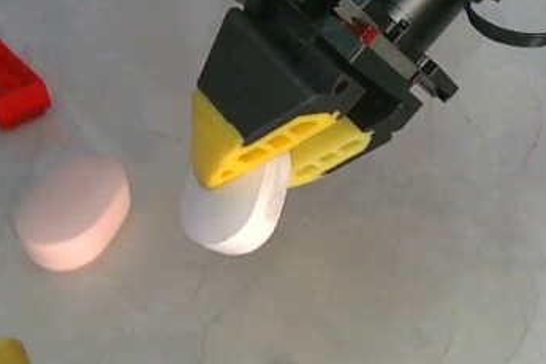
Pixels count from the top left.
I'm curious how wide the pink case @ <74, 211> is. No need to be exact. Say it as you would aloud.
fifty-eight millimetres
